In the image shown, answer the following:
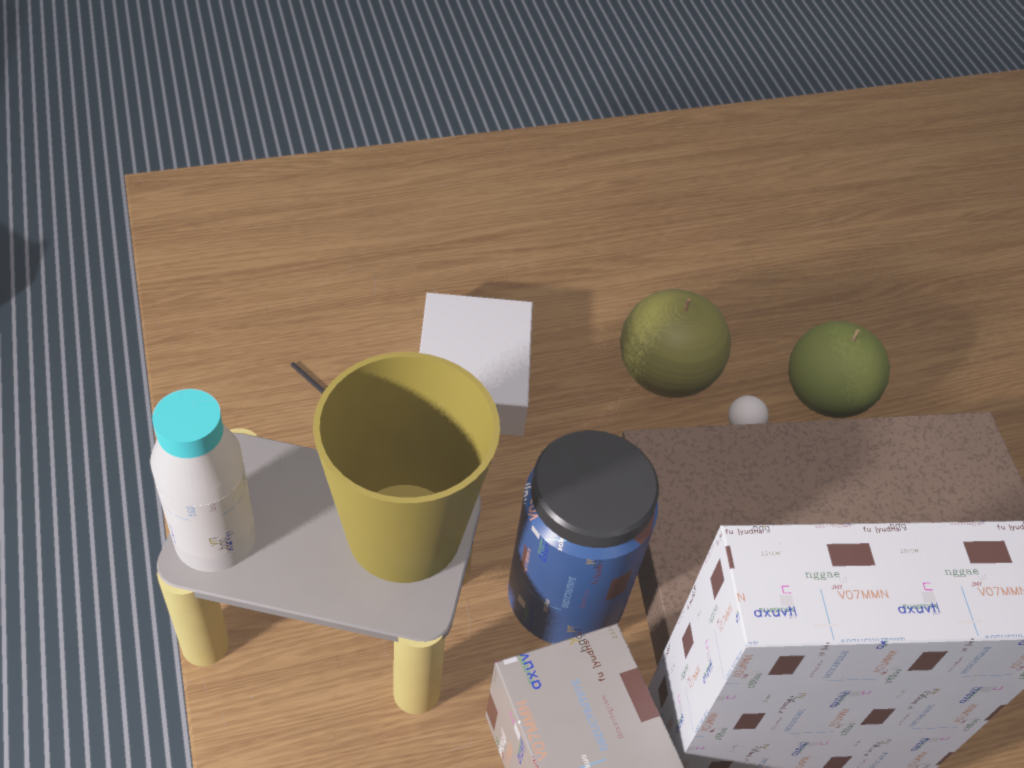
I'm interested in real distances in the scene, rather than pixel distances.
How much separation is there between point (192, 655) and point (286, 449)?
0.420 feet

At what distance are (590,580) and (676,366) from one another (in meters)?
0.198

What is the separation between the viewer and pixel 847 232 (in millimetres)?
922

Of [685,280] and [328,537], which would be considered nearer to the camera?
[328,537]

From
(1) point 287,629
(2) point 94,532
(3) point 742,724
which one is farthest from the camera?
(2) point 94,532

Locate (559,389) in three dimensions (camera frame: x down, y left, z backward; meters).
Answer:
(0.004, -0.033, -0.797)

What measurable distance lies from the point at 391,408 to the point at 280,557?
10.0cm

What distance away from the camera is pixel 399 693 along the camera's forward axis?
631mm

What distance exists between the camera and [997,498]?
722mm

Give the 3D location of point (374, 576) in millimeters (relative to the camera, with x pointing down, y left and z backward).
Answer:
(101, 72, -596)

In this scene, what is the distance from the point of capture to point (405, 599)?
589 mm

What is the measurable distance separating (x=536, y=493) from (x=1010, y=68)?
219.5 cm

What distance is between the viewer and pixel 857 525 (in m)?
0.515

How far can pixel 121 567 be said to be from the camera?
1.506 metres

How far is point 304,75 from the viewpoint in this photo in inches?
85.37

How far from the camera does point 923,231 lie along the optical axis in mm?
931

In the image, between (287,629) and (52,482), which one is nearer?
(287,629)
